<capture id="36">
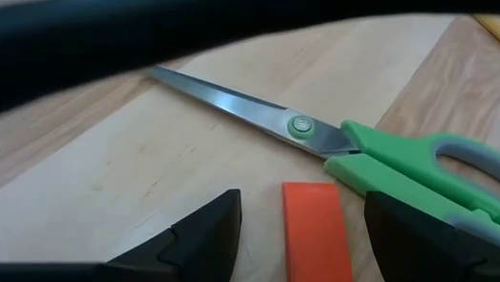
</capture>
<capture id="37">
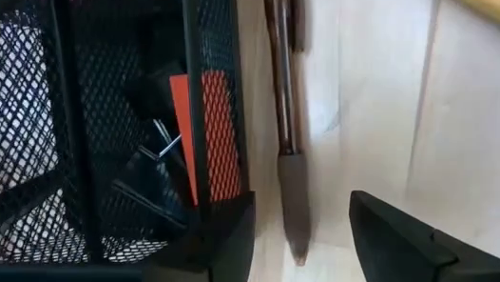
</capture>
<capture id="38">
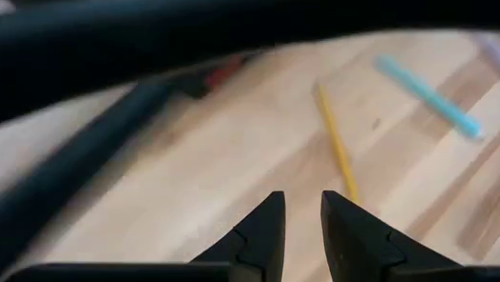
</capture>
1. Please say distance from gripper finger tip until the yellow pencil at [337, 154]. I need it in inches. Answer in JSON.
{"result_in": 7.9}
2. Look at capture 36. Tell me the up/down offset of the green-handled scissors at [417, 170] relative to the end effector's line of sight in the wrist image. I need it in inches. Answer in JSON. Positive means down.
{"down_in": -0.4}
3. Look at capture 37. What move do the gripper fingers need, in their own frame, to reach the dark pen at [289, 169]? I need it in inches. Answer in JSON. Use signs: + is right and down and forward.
{"right_in": -0.2, "down_in": -0.3, "forward_in": 0.5}
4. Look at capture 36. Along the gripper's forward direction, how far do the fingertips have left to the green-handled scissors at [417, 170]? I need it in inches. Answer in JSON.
{"result_in": 0.3}
